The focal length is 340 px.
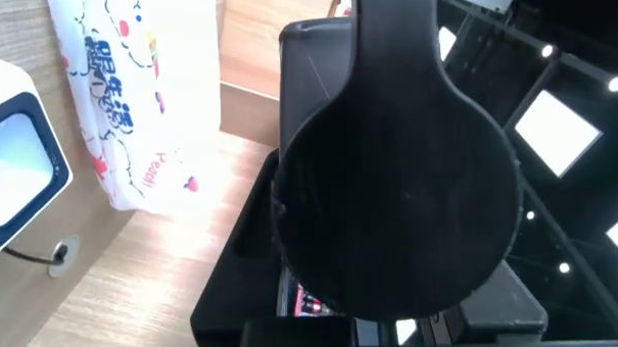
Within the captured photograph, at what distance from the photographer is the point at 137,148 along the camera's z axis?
0.403 meters

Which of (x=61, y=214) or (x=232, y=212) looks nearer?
(x=61, y=214)

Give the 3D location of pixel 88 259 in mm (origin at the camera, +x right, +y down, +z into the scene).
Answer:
(-337, 132, 513)

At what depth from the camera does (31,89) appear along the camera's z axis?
24.2 centimetres

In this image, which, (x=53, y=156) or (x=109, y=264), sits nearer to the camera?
(x=53, y=156)

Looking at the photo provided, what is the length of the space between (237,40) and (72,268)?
62.1cm

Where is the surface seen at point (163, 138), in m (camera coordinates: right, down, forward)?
(-0.170, -0.041, 0.395)

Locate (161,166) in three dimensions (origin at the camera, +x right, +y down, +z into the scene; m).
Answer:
(-0.185, -0.008, 0.425)

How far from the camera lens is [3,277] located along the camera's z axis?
1.163 ft

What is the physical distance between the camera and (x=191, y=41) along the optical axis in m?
0.438

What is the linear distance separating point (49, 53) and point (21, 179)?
0.149m

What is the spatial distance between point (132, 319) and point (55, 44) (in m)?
0.373

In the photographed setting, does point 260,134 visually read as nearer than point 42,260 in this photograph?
No

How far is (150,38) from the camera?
0.325 m

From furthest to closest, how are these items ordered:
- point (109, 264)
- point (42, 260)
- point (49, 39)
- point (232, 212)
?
point (232, 212) → point (109, 264) → point (42, 260) → point (49, 39)

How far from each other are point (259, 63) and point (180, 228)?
469 mm

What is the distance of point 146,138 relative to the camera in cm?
39.1

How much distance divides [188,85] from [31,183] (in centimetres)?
26.3

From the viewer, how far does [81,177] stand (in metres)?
0.442

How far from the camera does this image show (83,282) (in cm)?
50.4

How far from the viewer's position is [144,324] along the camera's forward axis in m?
0.483

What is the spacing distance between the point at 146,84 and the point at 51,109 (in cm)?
10.8

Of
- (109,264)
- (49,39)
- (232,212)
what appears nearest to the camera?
(49,39)
